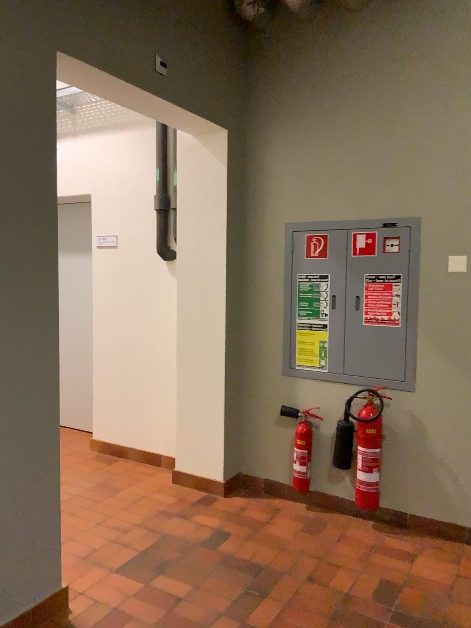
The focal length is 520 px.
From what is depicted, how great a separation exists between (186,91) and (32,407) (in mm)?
1823

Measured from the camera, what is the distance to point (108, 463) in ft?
12.5

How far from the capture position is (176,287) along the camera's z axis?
347cm

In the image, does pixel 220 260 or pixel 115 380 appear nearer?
pixel 220 260

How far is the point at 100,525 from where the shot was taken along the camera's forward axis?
2910mm

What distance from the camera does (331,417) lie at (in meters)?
3.15

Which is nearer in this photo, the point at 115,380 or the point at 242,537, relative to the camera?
the point at 242,537

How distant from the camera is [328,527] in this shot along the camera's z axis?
2912mm

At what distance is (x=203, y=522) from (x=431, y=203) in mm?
2164

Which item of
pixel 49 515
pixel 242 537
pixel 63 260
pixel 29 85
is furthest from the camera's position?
pixel 63 260

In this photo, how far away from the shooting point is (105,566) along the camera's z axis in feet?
8.22

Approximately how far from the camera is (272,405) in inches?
132

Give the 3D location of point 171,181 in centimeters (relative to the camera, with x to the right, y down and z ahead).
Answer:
(-41, -83, 344)

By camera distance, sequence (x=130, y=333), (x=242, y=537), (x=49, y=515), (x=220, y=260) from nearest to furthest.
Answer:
(x=49, y=515) < (x=242, y=537) < (x=220, y=260) < (x=130, y=333)

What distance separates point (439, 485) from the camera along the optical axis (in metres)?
2.83

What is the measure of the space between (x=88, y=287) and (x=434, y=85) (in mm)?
2890

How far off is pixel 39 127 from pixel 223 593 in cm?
210

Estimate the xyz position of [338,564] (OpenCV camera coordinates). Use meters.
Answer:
(0.51, 1.26, 2.55)

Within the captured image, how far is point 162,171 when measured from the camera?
3.43 metres

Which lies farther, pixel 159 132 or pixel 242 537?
pixel 159 132

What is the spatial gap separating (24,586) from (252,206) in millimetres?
2381

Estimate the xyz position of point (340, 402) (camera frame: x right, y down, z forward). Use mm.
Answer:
(634, 567, 3105)

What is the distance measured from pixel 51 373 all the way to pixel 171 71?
5.41 feet
